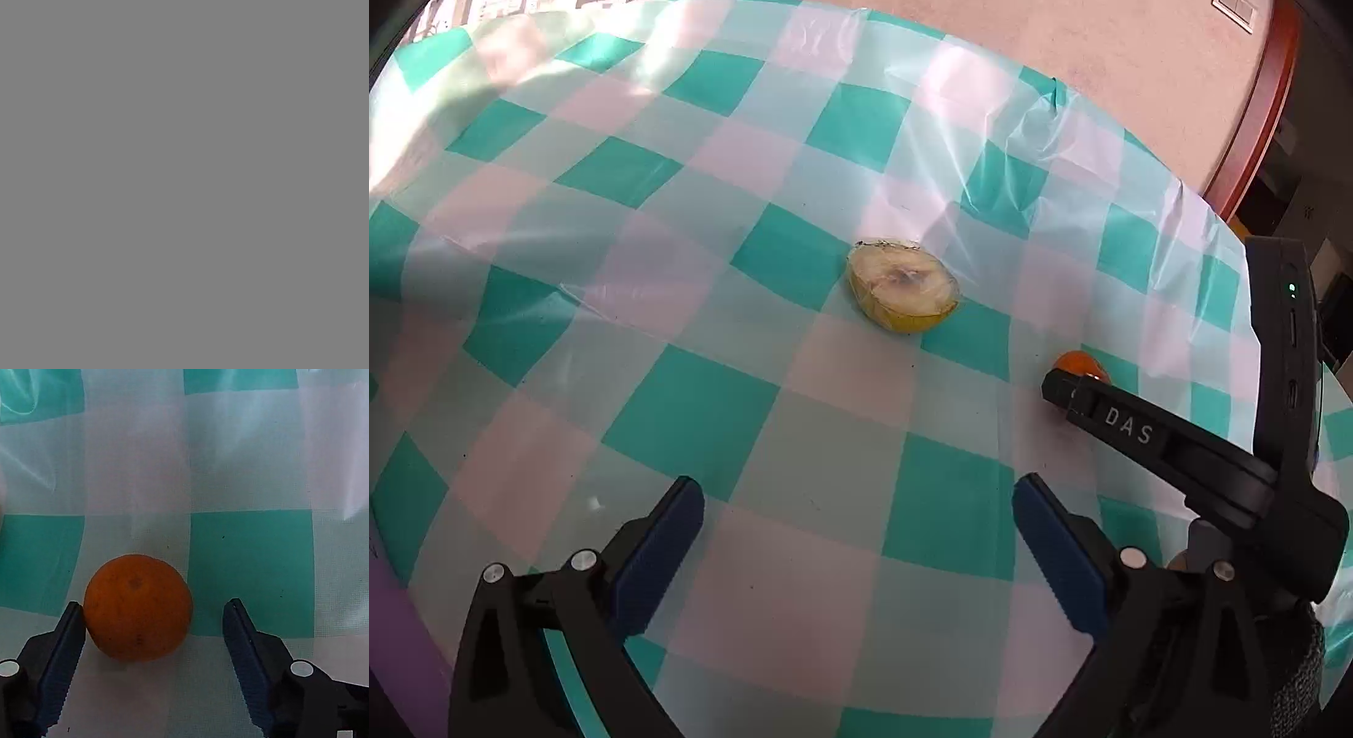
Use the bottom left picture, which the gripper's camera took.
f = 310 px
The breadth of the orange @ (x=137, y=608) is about 4.0 cm.
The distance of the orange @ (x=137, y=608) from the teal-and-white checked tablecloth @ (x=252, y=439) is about 9.1 cm.
